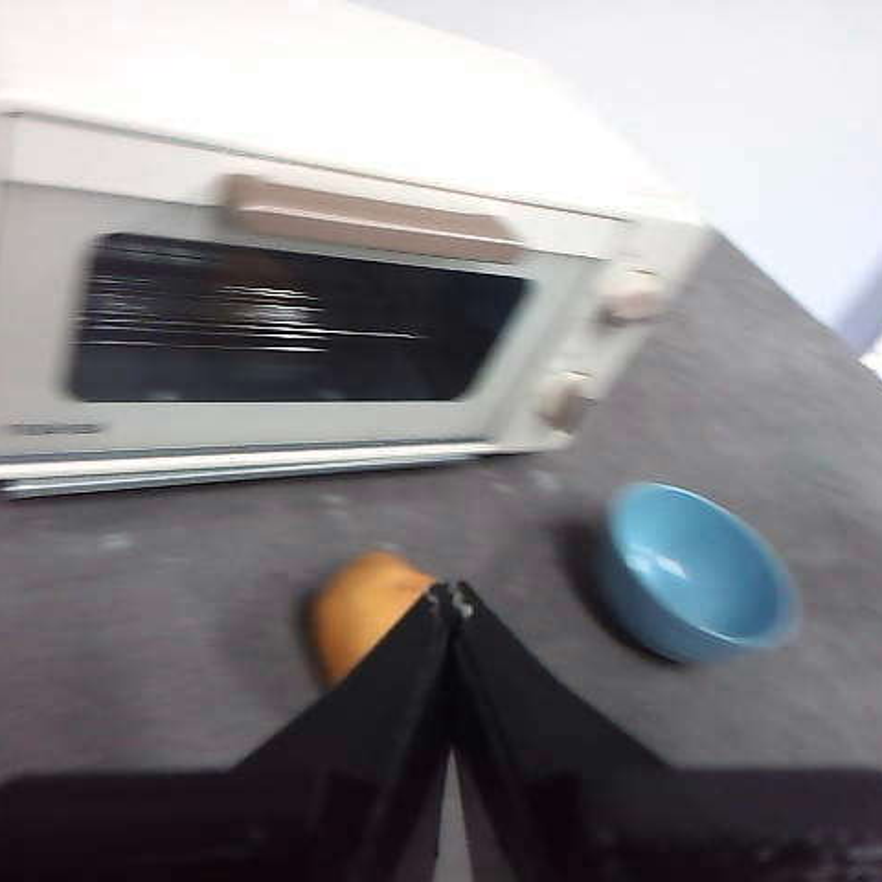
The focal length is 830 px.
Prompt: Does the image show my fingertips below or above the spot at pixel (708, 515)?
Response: below

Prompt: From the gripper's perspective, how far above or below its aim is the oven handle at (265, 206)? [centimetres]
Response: 4.5 up

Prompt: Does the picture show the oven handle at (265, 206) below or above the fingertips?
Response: above

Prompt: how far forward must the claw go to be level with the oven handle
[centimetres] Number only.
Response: 20.9

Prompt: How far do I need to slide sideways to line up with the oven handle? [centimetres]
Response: 6.8 to the left

